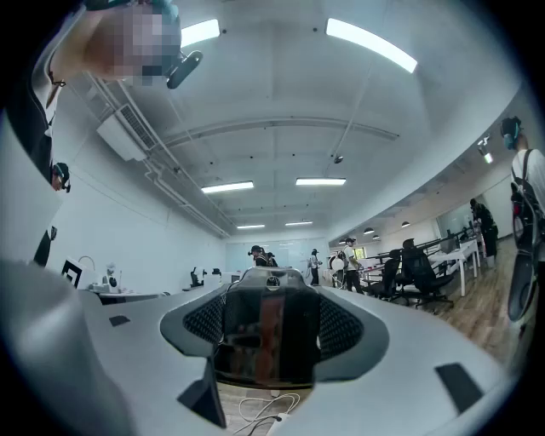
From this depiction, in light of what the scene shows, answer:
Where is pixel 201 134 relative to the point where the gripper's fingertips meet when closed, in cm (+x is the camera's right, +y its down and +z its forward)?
(-136.2, -169.7, 184.9)

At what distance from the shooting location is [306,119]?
1.78m

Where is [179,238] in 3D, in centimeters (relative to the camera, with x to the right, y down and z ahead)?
(-271.9, 52.5, 317.1)

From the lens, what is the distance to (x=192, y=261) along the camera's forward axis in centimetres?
363.3

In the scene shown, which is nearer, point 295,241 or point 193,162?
point 193,162

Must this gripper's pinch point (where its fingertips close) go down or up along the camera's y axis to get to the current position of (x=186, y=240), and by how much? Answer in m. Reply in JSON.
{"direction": "down", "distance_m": 0.568}

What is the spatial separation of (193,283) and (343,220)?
18.657 ft

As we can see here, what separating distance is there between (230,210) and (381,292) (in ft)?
19.14

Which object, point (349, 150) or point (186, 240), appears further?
point (186, 240)

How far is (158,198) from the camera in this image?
2.48m

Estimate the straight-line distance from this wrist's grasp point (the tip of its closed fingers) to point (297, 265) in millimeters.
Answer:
6147

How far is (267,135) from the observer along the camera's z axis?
7.699ft

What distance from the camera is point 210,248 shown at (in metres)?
4.84

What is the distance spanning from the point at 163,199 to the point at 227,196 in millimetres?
2220

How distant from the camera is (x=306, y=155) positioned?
9.595 feet

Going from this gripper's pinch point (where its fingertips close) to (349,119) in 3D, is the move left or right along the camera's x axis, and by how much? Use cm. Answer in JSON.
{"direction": "right", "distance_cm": 140.1}

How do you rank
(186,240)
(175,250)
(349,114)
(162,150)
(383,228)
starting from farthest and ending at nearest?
(383,228)
(186,240)
(175,250)
(162,150)
(349,114)

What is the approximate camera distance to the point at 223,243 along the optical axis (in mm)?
6052

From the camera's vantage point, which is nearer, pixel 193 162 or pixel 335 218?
pixel 193 162

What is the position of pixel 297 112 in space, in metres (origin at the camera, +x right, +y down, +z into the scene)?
(0.398, -1.789, 1.723)

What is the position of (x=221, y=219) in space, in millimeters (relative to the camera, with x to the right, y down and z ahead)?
(-2409, -64, 5689)

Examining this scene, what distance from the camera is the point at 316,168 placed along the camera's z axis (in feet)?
11.08

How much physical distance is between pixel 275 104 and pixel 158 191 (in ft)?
10.44

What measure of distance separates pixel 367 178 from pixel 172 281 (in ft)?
20.22

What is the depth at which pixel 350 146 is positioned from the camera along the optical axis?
2.50m

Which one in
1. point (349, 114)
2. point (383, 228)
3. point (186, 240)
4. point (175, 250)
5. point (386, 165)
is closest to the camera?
point (349, 114)

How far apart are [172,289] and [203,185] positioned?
3.16 metres
